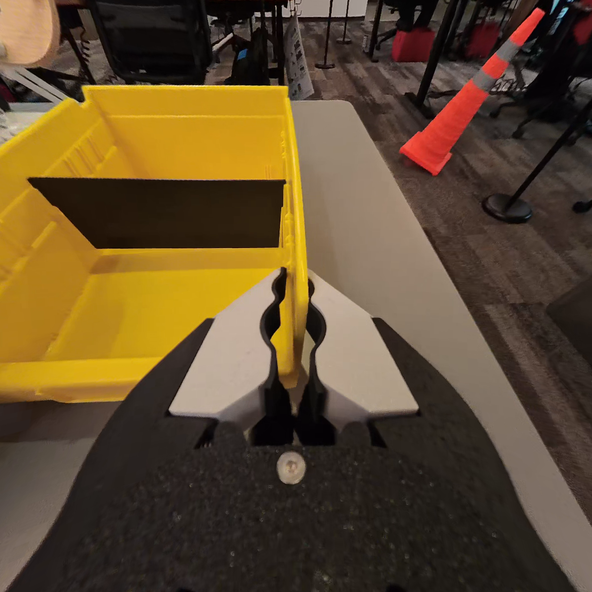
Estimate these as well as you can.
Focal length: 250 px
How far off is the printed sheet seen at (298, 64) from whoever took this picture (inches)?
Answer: Roughly 70.1in.
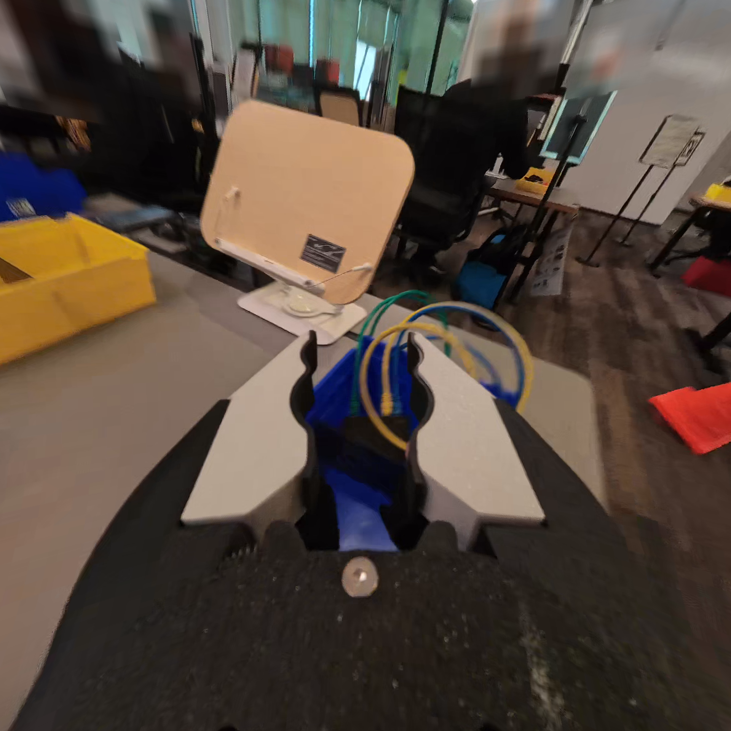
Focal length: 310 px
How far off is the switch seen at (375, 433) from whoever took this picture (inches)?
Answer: Roughly 14.8in.
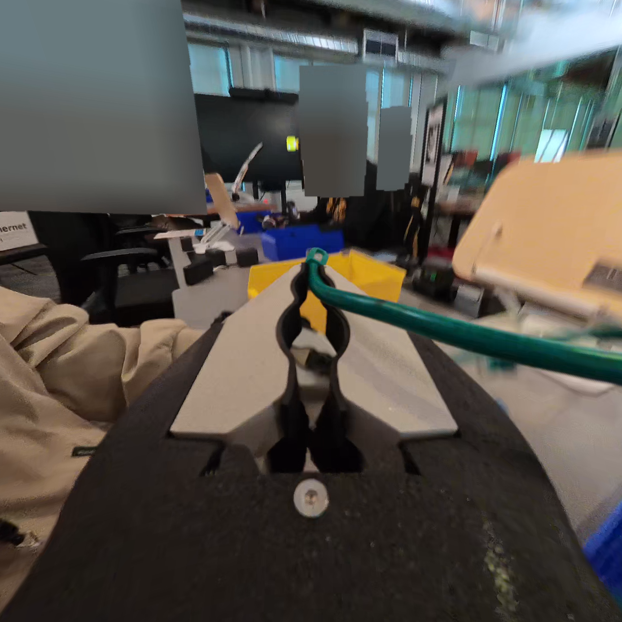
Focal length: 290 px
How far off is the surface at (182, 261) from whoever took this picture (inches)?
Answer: Roughly 46.7in.
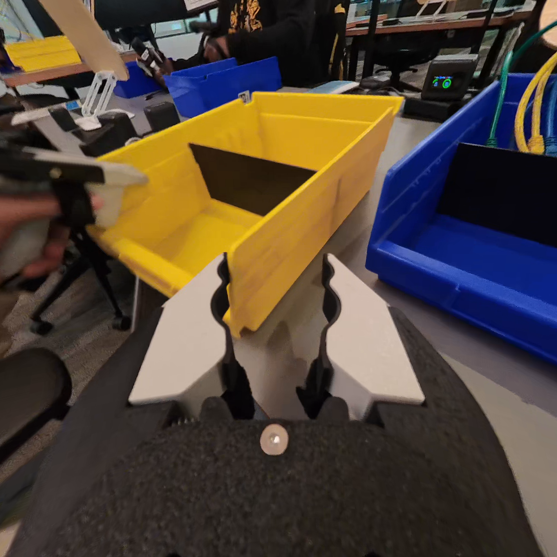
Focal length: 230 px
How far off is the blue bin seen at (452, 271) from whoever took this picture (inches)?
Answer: Roughly 6.2in.
